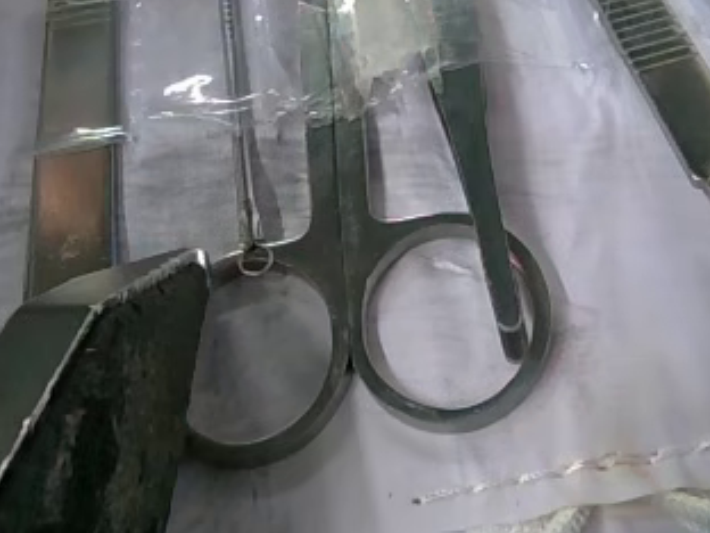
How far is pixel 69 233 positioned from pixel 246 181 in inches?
0.86

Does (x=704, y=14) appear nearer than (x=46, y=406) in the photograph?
No

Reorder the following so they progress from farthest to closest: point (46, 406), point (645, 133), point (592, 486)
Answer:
1. point (645, 133)
2. point (592, 486)
3. point (46, 406)

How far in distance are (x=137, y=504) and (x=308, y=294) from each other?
31 mm

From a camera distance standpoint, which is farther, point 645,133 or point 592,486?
point 645,133

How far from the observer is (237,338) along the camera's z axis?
102 mm

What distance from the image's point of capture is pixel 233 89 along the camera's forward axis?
0.12 m

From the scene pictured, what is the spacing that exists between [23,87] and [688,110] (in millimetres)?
89

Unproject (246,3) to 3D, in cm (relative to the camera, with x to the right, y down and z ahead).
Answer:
(-1.6, -3.8, 13.0)

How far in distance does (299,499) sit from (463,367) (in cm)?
2.2

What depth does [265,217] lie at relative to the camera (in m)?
0.11

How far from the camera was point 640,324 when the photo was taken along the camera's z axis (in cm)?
9.6

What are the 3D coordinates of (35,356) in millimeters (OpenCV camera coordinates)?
(-24, 7, 70)

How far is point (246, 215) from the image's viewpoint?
4.28 inches

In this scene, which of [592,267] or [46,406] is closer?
[46,406]

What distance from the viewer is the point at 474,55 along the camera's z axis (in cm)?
11.6

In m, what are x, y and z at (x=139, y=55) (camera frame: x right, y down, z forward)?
(-0.030, -0.030, 0.126)

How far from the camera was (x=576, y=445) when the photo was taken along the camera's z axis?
0.09 metres

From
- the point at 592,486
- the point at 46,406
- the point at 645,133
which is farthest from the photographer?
the point at 645,133

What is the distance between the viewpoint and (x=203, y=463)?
0.09 metres

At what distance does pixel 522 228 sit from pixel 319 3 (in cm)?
4.7

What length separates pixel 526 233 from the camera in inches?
4.08

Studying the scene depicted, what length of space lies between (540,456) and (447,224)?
29 millimetres
